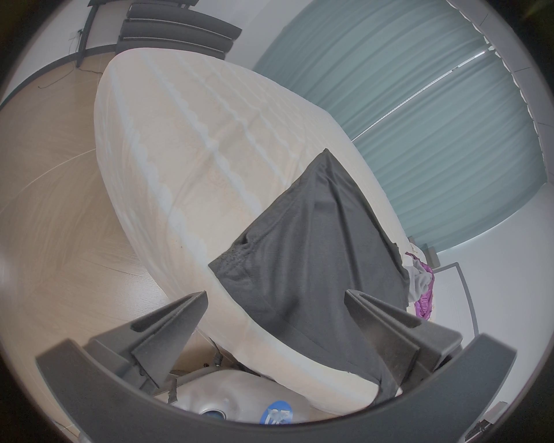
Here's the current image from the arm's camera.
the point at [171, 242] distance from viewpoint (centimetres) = 12
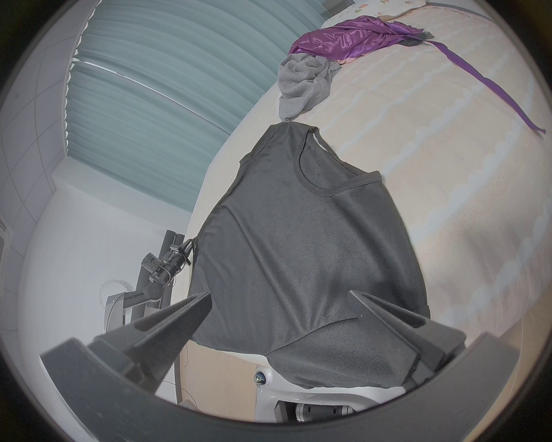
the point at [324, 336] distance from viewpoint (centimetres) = 12
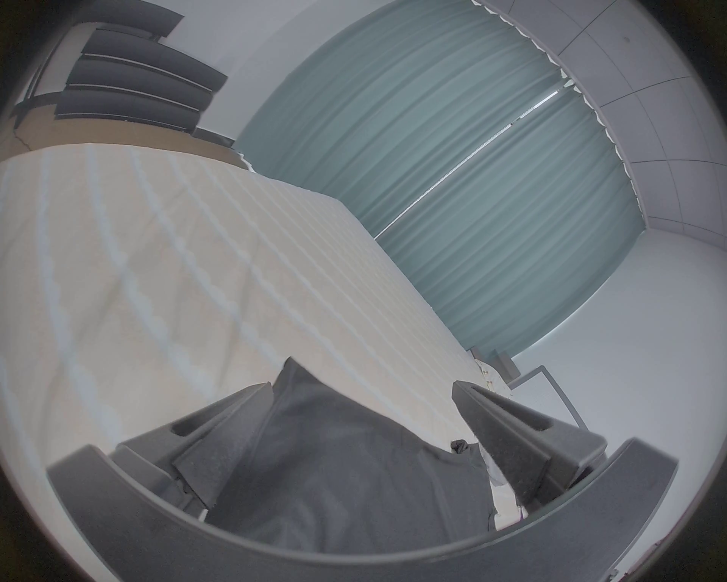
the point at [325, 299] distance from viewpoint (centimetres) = 35
